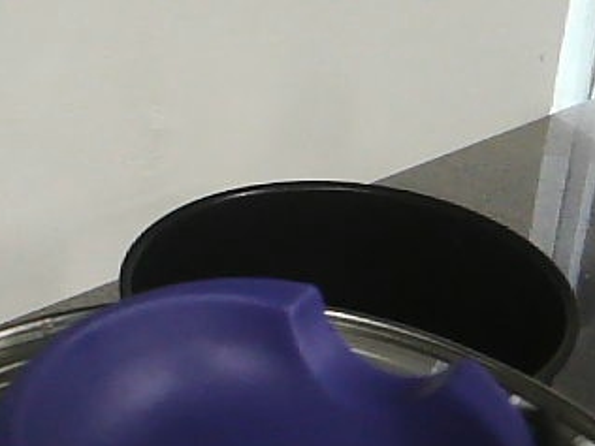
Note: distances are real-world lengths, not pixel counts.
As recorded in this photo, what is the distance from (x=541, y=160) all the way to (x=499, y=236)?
1.448 feet

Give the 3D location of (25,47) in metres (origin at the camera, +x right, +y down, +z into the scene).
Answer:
(-0.149, -0.096, 0.503)

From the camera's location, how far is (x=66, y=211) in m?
0.565

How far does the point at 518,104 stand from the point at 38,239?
503 mm

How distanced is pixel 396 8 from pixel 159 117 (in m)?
0.224

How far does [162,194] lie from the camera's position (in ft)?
2.014

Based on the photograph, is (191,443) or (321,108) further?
(321,108)

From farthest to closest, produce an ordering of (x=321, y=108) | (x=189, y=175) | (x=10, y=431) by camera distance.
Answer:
(x=321, y=108)
(x=189, y=175)
(x=10, y=431)

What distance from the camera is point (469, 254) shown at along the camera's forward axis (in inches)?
16.78

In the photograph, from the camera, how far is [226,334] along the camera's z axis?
0.353ft

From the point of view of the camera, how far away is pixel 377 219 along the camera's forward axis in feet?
1.472

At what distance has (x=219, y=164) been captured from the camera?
0.640 m

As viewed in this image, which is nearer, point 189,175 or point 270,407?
point 270,407

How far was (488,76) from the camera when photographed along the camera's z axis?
2.721ft

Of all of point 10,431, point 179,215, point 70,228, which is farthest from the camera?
point 70,228

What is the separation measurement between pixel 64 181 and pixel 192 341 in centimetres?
46.8

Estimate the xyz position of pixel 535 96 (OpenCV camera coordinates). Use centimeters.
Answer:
(22.9, -12.2, 89.9)

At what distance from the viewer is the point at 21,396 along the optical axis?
9.4 cm

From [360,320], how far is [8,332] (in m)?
0.073

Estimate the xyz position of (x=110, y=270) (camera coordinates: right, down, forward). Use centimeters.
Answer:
(-12.4, 3.1, 60.9)

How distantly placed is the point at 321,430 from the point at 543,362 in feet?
0.812

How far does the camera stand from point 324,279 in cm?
46.0

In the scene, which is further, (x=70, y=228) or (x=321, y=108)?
(x=321, y=108)
